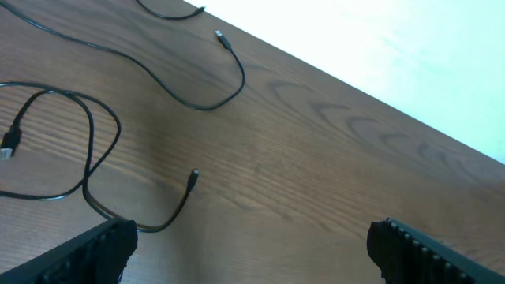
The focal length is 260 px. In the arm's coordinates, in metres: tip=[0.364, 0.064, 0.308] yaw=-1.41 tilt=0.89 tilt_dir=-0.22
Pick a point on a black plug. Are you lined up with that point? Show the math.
Black plug: pixel (11, 140)
Spot straight below the gripper: (159, 234)
Gap right in the image ≈ -0.196 m
Gap up in the image ≈ 0.110 m
Image right, in the arm's axes = (cos(yaw), sin(yaw)) = (cos(-1.41), sin(-1.41)) = (0.160, -0.987)
Image up, in the arm's axes = (-sin(yaw), cos(yaw)) = (0.987, 0.160)
Move = gap right · image right + gap up · image up = -0.196 · (0.160, -0.987) + 0.110 · (0.987, 0.160) = (0.077, 0.211) m
Goal = tip + move = (0.364, 0.064) + (0.077, 0.211) = (0.441, 0.275) m
Distance to move = √(0.077² + 0.211²) = 0.225 m
Lined up (within 0.02 m)? 0.225 ≥ 0.02, so no
